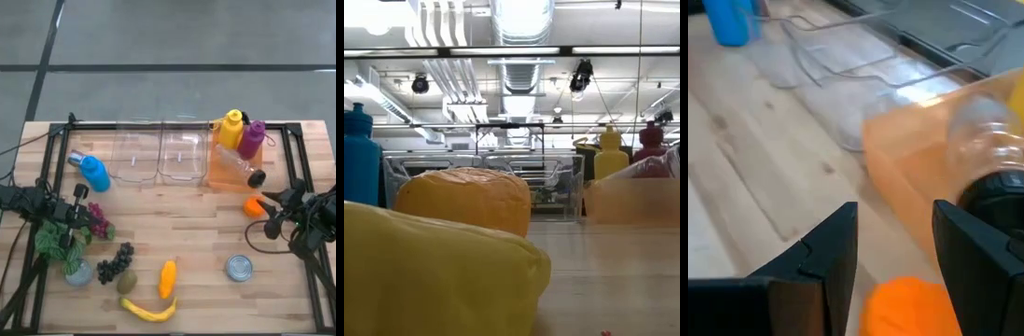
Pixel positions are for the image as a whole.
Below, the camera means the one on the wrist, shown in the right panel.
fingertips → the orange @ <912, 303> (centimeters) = 11.0
